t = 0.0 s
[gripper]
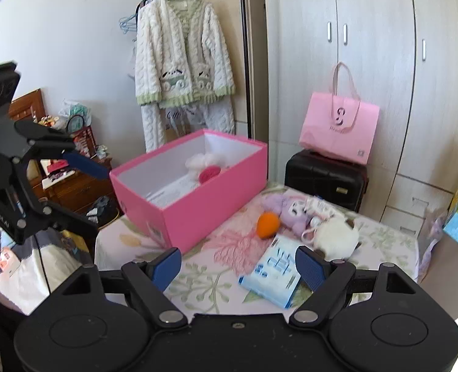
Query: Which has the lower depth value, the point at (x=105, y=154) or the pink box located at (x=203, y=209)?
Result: The pink box located at (x=203, y=209)
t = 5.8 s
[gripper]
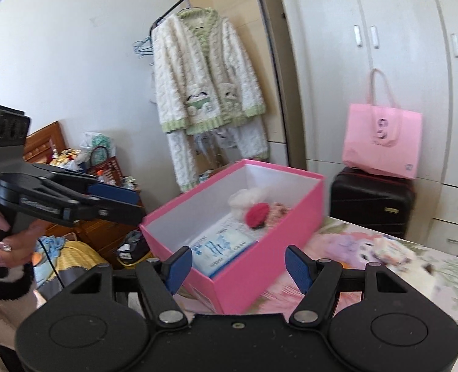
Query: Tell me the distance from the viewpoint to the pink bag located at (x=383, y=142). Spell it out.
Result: Seventy-one centimetres
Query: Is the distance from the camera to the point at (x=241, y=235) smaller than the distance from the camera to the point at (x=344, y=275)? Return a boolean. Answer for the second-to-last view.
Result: False
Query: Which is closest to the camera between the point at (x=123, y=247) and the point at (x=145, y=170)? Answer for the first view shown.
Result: The point at (x=123, y=247)
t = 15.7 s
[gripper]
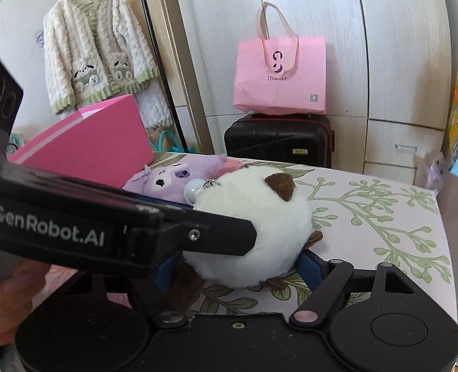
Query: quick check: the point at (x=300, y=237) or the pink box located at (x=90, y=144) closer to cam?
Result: The point at (x=300, y=237)
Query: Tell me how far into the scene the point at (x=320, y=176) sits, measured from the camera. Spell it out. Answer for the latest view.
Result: Twenty-three centimetres
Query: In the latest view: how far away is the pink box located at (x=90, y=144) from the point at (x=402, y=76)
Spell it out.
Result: Ninety centimetres
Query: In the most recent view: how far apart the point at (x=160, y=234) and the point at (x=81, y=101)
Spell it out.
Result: One hundred six centimetres
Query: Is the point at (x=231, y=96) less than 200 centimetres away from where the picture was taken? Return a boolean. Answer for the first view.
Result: True
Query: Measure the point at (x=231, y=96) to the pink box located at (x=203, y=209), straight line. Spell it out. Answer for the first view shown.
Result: One hundred sixteen centimetres
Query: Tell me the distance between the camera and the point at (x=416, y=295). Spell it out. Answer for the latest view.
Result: Five centimetres
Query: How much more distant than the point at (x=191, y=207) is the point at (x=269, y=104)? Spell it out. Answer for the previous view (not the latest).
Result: Seventy-nine centimetres
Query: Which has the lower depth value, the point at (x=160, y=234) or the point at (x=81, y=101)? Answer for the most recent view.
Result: The point at (x=160, y=234)
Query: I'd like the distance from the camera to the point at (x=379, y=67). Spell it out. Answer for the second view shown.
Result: Sixty-seven centimetres
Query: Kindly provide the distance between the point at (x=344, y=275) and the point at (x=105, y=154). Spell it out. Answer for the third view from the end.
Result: One hundred forty-one centimetres
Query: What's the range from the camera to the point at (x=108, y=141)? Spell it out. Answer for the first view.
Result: One hundred fifty-one centimetres
